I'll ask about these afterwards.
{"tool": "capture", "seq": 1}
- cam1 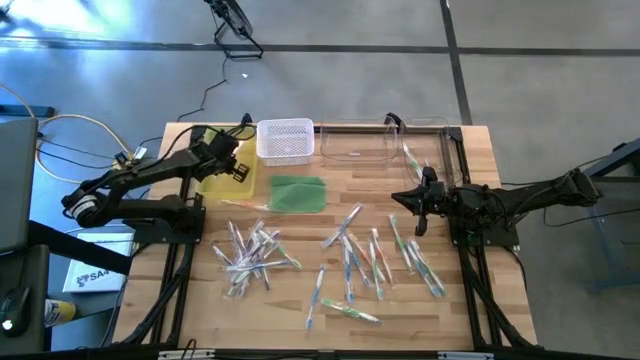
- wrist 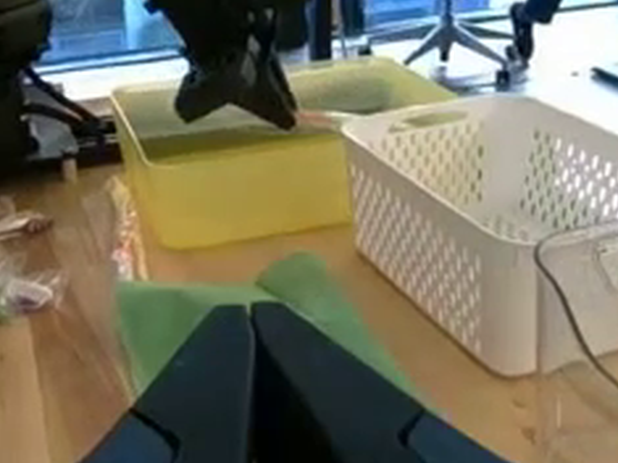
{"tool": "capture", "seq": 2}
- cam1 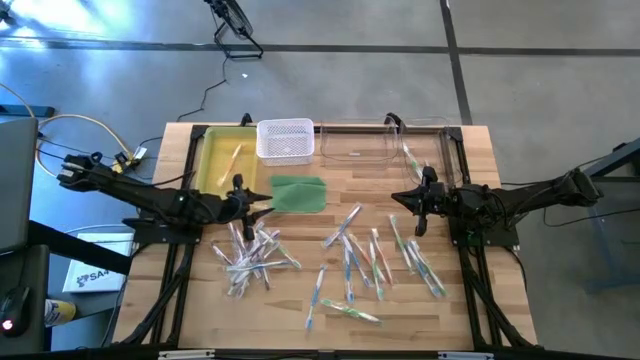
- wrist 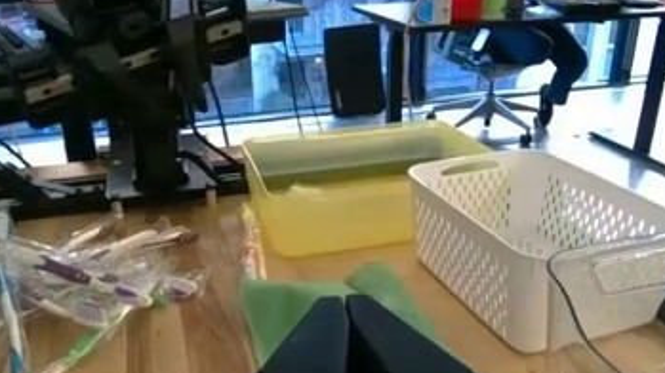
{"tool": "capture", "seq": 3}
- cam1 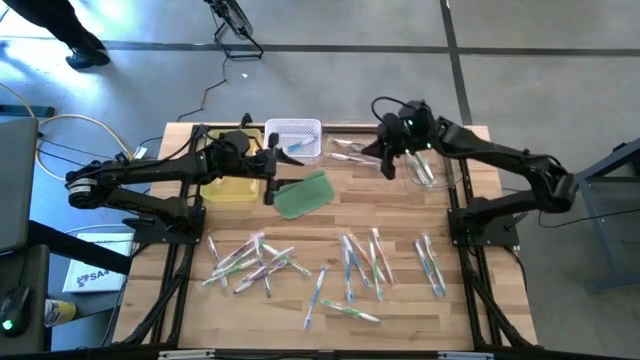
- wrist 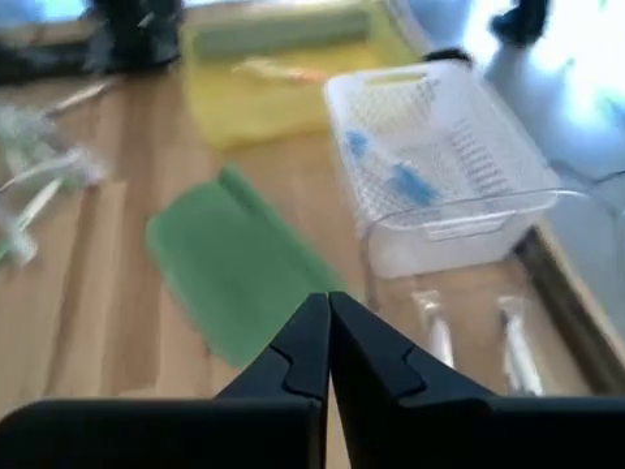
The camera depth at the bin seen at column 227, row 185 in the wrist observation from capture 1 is 22.5 inches.
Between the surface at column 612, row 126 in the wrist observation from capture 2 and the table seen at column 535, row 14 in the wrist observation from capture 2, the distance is 57.0 inches.
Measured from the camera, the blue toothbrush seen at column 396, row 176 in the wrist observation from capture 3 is 16.3 inches away.
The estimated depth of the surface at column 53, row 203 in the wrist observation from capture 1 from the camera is 25.2 inches.
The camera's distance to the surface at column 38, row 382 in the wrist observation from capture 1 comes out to 17.7 inches.
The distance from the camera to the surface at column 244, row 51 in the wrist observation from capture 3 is 22.4 inches.
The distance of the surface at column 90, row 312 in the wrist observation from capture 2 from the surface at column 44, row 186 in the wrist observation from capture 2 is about 10.8 inches.
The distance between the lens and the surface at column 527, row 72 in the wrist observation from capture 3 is 77.9 inches.
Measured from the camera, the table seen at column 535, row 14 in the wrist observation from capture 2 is 98.1 inches away.
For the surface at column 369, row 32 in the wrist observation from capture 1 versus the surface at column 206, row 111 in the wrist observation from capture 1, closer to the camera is the surface at column 206, row 111 in the wrist observation from capture 1.
